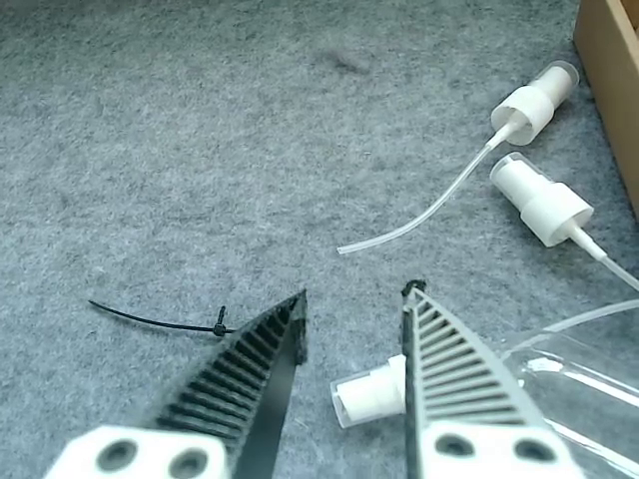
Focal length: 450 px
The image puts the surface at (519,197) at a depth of 0.194 m.
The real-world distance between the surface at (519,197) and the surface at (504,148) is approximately 0.040 m.
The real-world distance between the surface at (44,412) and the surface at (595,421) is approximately 0.235 m.
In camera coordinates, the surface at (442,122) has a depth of 0.237 m.
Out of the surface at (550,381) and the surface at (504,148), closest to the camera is the surface at (550,381).
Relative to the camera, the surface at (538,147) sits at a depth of 0.219 m.
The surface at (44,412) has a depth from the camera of 0.211 m.
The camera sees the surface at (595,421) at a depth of 0.165 m.
